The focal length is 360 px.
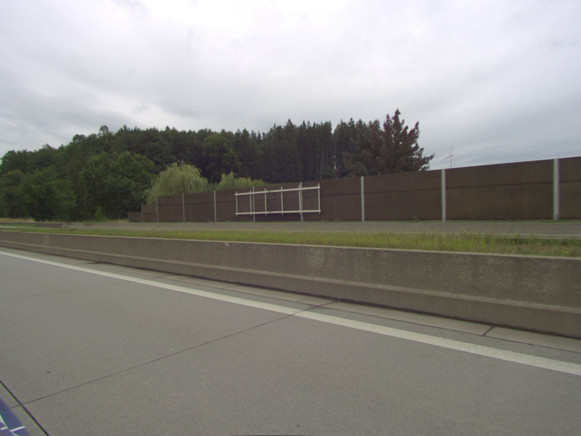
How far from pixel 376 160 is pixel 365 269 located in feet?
85.4

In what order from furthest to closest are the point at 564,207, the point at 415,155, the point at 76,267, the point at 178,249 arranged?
1. the point at 415,155
2. the point at 564,207
3. the point at 76,267
4. the point at 178,249

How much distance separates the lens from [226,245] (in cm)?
890

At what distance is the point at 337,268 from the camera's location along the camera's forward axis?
6.90 metres

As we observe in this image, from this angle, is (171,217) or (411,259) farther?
(171,217)

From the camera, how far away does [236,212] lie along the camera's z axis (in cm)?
3751

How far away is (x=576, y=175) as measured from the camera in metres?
20.4

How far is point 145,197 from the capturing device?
64.1 metres

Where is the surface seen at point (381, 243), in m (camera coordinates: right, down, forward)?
(1.65, 0.46, 6.70)

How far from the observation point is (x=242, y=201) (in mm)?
36880

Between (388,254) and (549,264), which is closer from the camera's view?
(549,264)

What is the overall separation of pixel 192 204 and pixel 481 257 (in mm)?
39612

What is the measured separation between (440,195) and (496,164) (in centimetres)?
372

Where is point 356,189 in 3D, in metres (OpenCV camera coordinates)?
(5.14, -2.20, 28.76)

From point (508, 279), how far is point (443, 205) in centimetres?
2097

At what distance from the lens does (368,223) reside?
86.4 feet

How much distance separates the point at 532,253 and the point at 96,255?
44.4 ft

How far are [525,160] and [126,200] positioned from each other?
2366 inches

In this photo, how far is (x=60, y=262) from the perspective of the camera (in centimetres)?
1283

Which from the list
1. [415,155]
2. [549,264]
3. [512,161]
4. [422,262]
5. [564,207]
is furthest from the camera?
[415,155]

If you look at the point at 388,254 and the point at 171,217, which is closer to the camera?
the point at 388,254

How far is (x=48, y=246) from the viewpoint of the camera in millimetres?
16941

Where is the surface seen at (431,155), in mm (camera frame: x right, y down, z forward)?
(12219, -5257, 31956)
